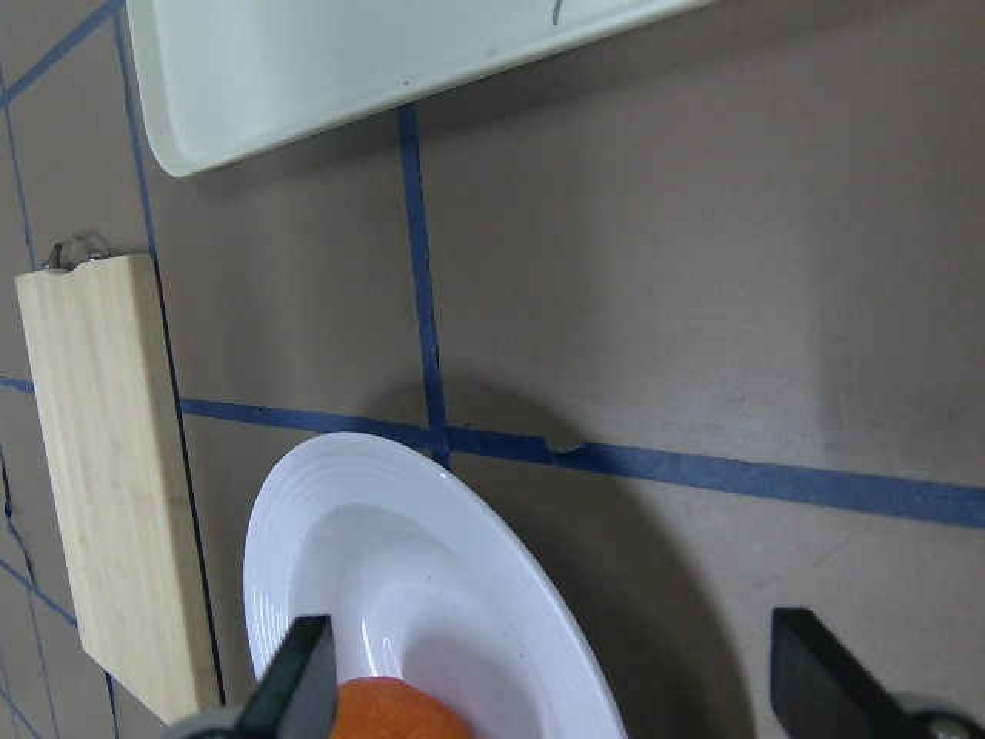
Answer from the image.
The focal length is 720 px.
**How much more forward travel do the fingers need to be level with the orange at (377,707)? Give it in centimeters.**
Roughly 10.1 cm.

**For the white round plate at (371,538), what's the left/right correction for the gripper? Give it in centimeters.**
Probably 6.3 cm to the left.

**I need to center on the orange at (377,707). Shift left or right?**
From what I can see, left.

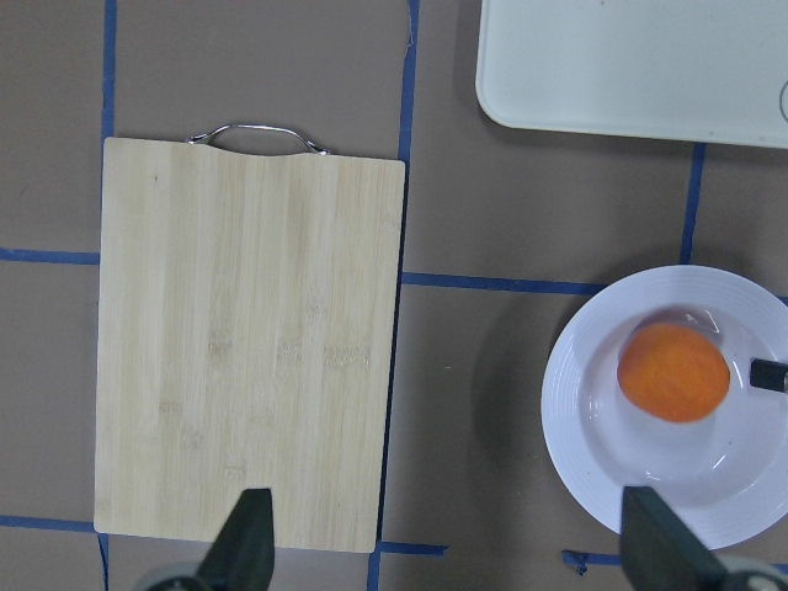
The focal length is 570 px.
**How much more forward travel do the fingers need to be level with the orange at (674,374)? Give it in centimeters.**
Roughly 27.9 cm.

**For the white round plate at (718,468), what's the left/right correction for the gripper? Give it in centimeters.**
Probably 26.2 cm to the right.

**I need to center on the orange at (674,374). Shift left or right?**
From what I can see, right.

